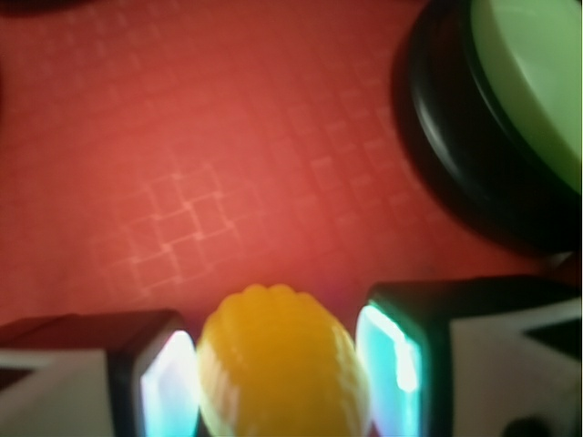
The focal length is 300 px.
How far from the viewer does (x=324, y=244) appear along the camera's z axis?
0.257 feet

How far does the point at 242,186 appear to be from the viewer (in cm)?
7.9

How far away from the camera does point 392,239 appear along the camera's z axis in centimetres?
8.0

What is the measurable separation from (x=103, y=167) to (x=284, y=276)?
55 mm

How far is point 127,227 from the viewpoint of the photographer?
0.075m

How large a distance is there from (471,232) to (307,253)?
0.156ft

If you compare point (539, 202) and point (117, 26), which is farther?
point (117, 26)

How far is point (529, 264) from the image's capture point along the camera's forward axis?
0.270 feet

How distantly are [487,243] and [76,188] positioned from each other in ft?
0.370

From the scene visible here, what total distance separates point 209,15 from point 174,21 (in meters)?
0.011

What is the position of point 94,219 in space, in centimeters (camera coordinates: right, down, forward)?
(-4.6, -0.1, 7.4)

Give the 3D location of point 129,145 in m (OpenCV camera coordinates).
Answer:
(-0.039, -0.021, 0.079)

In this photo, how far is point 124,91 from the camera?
0.081 m

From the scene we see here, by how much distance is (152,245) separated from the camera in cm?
7.5

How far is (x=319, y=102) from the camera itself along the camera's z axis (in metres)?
0.086

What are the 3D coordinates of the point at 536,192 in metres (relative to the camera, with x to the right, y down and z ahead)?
(0.058, -0.007, 0.063)

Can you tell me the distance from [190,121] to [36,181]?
4.4 centimetres

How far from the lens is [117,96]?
0.081m
